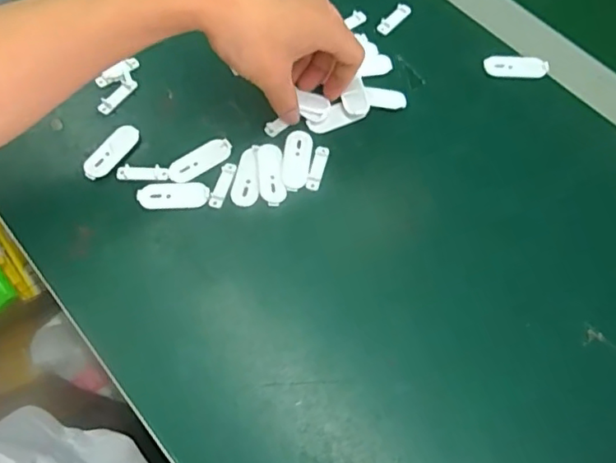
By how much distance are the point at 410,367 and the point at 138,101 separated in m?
0.29

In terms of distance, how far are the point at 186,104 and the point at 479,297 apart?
10.45 inches

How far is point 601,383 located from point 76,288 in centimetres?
34.0

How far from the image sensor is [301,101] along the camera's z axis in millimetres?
426

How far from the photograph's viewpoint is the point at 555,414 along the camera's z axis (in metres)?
0.34

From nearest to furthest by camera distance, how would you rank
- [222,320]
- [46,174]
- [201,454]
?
[201,454], [222,320], [46,174]

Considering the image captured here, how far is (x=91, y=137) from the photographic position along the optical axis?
0.43 metres

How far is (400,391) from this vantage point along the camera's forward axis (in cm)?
34.2

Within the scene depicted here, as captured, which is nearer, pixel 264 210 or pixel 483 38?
pixel 264 210

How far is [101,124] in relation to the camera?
434mm

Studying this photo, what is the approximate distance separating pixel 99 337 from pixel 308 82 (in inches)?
9.36

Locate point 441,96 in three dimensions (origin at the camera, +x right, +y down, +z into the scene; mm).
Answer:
(105, -106, 439)

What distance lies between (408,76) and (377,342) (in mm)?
221

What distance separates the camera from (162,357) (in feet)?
1.16

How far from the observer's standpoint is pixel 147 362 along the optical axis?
1.150 ft

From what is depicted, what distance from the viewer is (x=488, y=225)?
0.39 m

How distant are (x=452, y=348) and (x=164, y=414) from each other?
0.600 feet

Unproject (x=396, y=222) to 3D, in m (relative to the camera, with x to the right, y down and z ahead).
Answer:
(0.062, -0.007, 0.390)

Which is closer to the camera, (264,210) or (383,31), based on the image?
(264,210)

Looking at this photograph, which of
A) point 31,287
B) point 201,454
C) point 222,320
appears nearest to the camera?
point 201,454

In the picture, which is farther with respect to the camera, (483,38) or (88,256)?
(483,38)

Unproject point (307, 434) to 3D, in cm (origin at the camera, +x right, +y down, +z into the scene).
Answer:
(0.0, 12.1, 33.2)

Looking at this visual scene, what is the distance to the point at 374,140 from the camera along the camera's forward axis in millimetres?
424
